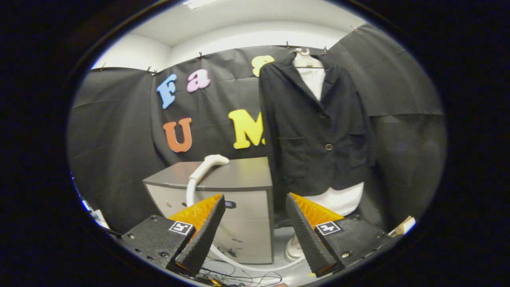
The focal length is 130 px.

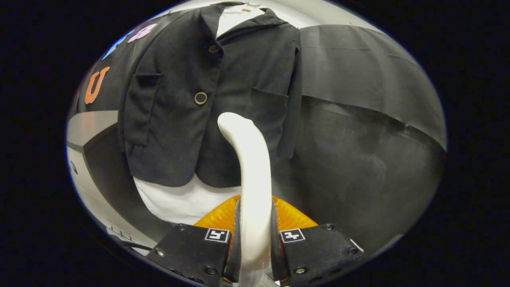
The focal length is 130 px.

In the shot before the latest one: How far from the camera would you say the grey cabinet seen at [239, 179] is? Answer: Somewhere near 40.5 cm.
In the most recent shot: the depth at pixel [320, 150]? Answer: The depth is 49.9 cm.
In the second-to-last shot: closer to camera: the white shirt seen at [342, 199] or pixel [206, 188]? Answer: Pixel [206, 188] is in front.
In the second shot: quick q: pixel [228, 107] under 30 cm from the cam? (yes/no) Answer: yes
